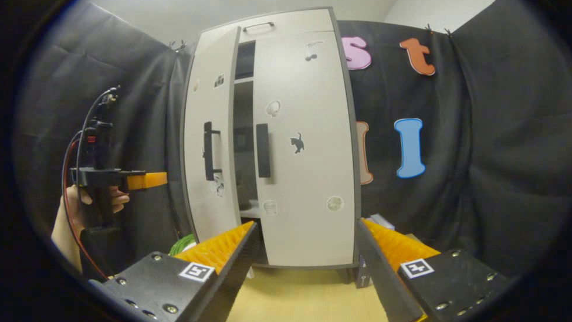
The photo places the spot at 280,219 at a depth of 497 millimeters.
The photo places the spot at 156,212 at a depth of 928 millimeters.
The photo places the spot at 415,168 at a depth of 765 millimeters.
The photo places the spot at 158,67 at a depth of 902 millimeters.
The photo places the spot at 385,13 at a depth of 1335 millimeters.
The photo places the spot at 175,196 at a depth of 966 millimeters.
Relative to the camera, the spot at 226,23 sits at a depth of 551 millimeters.
